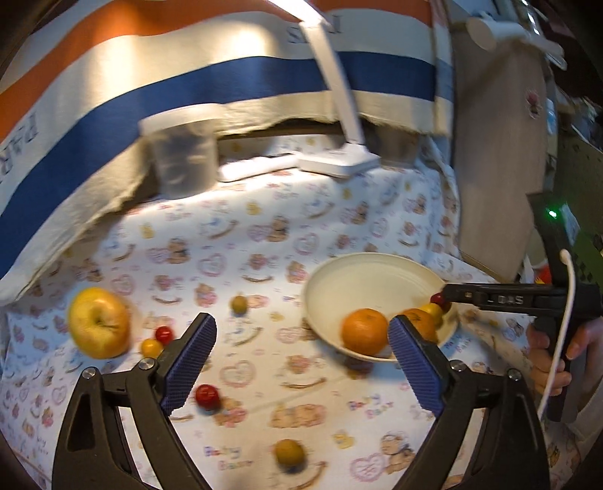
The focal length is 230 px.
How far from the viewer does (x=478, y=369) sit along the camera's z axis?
0.570 feet

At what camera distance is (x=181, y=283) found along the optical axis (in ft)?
0.911

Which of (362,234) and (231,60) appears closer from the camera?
(231,60)

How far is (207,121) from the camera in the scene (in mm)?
222

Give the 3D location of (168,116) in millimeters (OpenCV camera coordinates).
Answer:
(-143, -147, 190)

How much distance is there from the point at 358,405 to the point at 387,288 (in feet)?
0.571

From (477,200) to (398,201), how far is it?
0.177 meters

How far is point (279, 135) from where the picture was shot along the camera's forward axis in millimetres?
361

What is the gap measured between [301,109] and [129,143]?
28.2cm

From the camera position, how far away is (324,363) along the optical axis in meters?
0.218

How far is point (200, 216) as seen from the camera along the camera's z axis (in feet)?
0.819

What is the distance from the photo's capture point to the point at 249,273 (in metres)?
0.312

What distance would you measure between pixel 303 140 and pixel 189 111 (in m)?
0.222

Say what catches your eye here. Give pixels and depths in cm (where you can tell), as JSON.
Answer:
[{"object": "cloth", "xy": [264, 241], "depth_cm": 30.1}, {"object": "plate", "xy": [361, 271], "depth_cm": 33.8}, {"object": "apple", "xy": [99, 322]}]

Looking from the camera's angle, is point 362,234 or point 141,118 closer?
point 141,118

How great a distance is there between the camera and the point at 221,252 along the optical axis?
28.3 cm

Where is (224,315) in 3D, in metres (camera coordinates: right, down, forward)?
(-0.098, 0.083, 0.282)

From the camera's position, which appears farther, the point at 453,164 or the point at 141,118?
the point at 453,164
